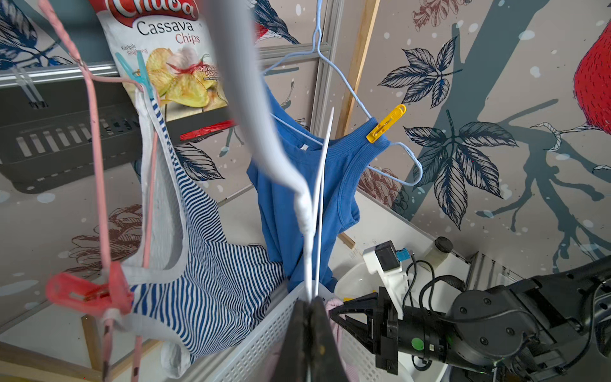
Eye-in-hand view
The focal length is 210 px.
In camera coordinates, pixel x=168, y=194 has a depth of 30.8 centimetres.
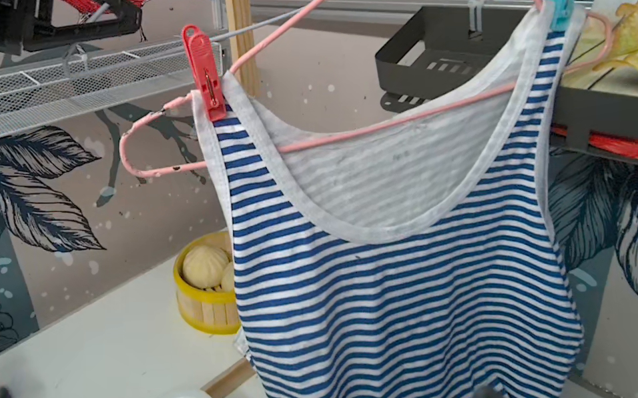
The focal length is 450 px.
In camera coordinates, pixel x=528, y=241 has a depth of 43.8 centimetres.
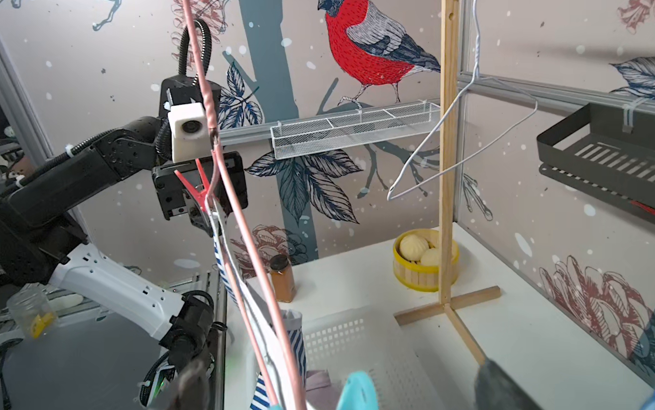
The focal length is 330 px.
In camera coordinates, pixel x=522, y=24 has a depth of 68.5 centimetres.
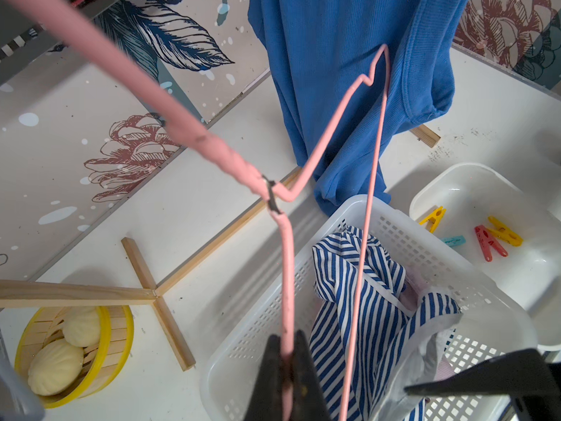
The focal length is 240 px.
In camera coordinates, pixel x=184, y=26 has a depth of 47.6 centimetres.
